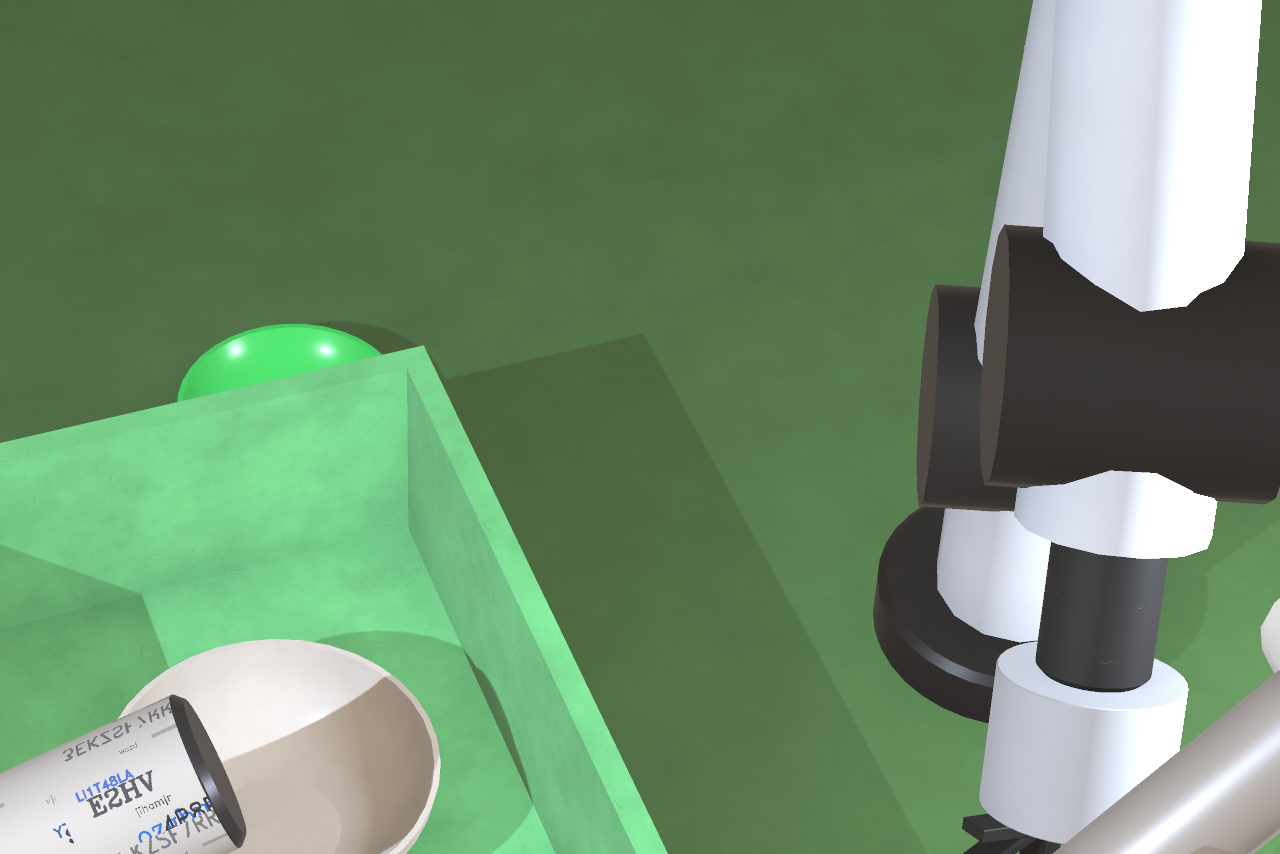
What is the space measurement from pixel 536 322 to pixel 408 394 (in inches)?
8.06

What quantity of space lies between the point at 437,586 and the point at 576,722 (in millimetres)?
225

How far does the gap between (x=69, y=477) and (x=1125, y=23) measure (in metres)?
0.61

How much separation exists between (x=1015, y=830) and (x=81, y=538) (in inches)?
20.71

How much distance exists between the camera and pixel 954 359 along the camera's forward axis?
1.63 meters

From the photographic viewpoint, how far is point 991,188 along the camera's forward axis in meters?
2.04

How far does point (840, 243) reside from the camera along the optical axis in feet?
6.55

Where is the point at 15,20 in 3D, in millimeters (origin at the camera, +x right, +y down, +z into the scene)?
(-378, -246, 2108)

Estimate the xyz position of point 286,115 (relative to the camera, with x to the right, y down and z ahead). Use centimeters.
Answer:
(-20.9, -18.4, 205.6)

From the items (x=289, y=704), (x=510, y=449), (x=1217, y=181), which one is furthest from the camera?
(x=510, y=449)

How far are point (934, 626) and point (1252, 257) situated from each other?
393 mm

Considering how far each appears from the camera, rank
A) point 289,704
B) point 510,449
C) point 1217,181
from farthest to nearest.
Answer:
1. point 510,449
2. point 289,704
3. point 1217,181

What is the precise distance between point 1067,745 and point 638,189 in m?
0.67

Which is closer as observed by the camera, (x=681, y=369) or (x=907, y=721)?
(x=907, y=721)

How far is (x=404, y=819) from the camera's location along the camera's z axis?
1.66 metres

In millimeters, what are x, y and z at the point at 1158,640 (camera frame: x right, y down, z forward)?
(267, 110, 1791)

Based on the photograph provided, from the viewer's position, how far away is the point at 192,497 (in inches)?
68.71

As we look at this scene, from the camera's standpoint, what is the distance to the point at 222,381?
1.88 metres

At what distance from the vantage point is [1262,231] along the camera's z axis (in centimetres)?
201.8

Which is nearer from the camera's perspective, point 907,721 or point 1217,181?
point 1217,181

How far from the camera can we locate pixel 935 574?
176.9 centimetres

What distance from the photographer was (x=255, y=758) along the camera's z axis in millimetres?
1700
